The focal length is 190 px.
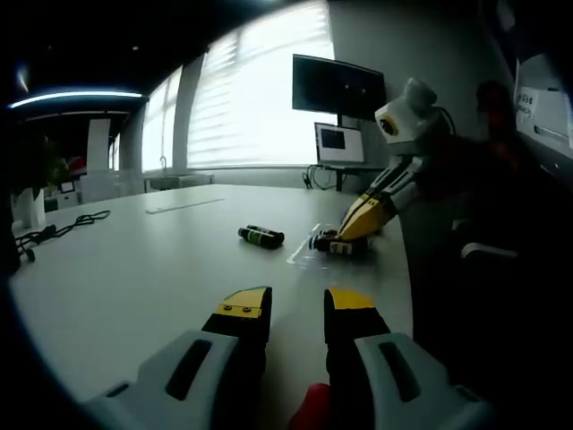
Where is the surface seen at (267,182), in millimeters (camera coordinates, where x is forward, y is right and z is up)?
(1692, -235, 302)

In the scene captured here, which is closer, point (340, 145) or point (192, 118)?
point (340, 145)

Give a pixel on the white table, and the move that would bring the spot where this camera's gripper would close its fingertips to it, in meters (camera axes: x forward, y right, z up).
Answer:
[134, 269], offset (0.073, -0.229, -0.028)

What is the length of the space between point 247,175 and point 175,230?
1.508 meters

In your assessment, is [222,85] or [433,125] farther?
[222,85]

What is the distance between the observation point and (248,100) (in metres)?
1.664

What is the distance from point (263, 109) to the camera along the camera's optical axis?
1.599 metres

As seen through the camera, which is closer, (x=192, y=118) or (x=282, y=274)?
(x=282, y=274)

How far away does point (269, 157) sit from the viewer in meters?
1.661

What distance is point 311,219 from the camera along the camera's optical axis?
44.2 cm

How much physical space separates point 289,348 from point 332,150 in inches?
42.91

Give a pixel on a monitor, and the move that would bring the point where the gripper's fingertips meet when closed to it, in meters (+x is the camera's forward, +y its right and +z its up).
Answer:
(338, 87), offset (0.853, 0.291, 0.861)

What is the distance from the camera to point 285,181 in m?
1.607

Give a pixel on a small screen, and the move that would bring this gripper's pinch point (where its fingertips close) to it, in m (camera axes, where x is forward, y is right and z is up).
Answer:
(339, 143), offset (0.954, 0.287, 0.489)

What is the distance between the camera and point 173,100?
245.6 cm

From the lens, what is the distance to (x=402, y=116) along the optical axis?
0.513 feet

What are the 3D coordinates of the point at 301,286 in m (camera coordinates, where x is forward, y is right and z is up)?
(0.193, 0.009, -0.075)

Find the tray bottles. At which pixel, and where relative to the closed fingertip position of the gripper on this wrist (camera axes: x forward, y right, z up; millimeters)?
(336,244), offset (111, 57, 14)

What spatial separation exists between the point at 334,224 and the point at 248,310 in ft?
1.102

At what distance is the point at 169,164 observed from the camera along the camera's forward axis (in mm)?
2649

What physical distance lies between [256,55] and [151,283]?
2313 mm
